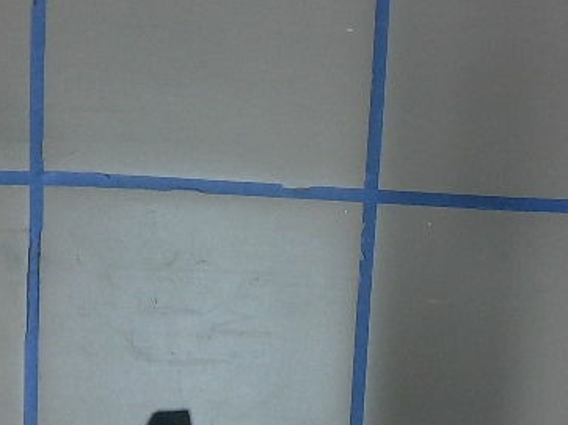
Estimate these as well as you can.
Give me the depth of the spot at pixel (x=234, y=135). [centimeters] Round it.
53
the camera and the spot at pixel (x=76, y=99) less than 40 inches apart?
Yes
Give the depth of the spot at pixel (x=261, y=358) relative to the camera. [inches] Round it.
21
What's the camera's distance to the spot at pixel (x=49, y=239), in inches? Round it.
21
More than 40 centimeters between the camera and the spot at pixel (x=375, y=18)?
Yes
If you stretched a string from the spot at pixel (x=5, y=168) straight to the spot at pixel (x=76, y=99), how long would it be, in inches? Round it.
3
